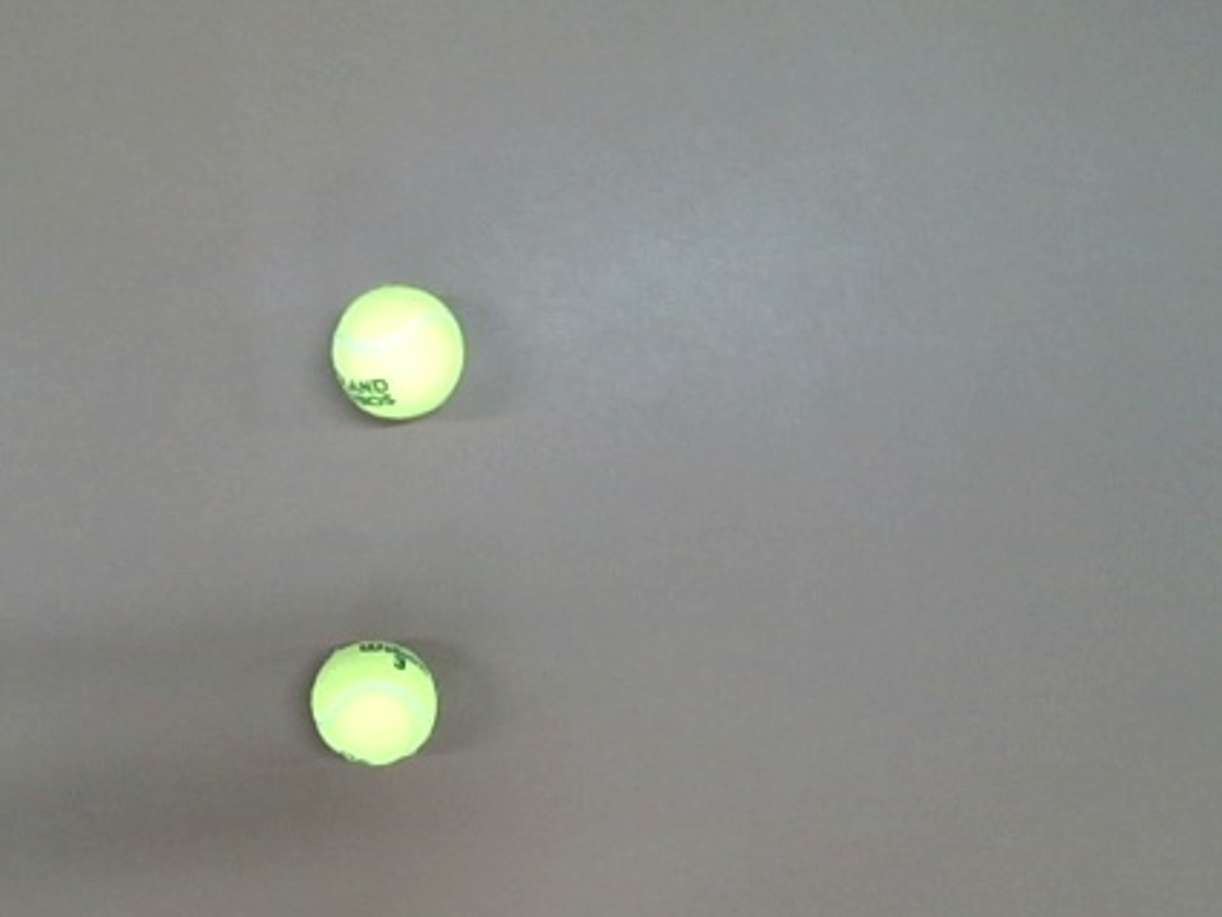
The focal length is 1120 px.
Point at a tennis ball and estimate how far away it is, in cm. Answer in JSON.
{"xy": [398, 349], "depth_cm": 55.4}
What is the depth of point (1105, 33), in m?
0.581
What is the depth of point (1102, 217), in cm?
59.8
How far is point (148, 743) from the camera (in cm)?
65.2
